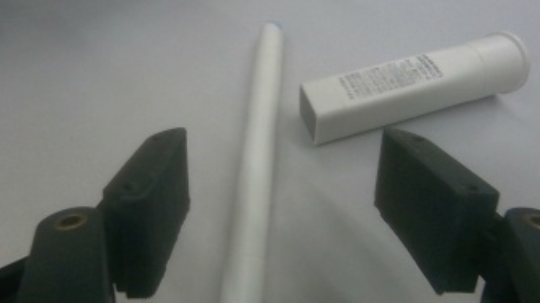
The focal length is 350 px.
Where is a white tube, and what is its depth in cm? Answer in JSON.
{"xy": [357, 100], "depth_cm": 13.1}
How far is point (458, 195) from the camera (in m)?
0.07
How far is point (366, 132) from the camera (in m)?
0.15
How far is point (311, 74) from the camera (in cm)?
16.9
